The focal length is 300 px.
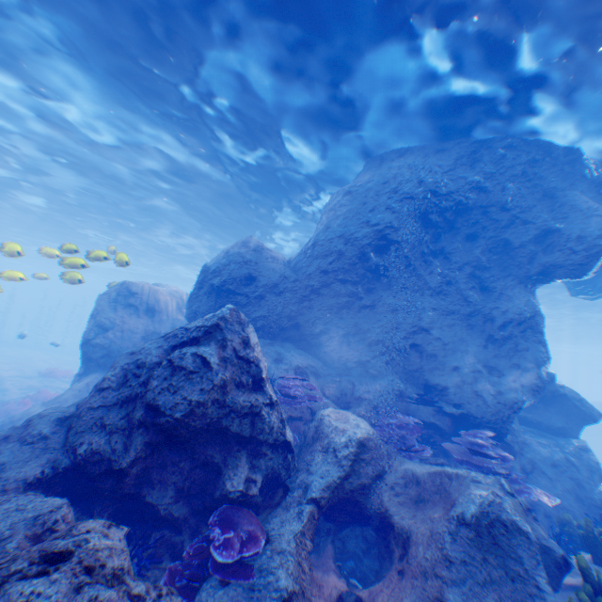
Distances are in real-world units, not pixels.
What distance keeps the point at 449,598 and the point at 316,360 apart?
6.78 m

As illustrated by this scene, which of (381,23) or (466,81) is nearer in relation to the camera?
(381,23)

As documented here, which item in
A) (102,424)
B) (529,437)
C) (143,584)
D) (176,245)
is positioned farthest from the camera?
(176,245)

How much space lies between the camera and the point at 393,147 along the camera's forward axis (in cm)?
1152

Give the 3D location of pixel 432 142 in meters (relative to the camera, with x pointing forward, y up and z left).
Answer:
(10.99, 5.79, -4.79)

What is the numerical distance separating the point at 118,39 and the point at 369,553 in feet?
48.8

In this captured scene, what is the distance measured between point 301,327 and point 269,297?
4.96ft

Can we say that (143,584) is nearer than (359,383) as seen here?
Yes

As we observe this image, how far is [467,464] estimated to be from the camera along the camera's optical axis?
7.12 metres

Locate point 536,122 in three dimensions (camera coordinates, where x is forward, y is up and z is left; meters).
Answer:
(9.52, 5.64, -7.45)

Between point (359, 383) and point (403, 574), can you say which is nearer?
point (403, 574)

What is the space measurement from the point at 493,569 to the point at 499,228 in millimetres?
9818

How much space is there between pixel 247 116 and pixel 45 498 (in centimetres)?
1192

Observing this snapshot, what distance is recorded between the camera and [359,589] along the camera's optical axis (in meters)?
5.17

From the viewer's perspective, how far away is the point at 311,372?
9766mm

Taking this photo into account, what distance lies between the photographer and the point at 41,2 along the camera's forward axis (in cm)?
821

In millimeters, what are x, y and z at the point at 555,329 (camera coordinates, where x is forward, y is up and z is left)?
(39125, -3729, -33073)

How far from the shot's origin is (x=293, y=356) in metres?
9.92

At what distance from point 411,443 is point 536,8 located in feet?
33.8

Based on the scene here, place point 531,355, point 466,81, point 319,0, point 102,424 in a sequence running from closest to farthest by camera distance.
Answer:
1. point 102,424
2. point 319,0
3. point 466,81
4. point 531,355

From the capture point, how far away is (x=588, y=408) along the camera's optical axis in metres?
10.4

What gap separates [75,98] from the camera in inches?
455

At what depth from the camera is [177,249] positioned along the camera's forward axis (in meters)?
29.7
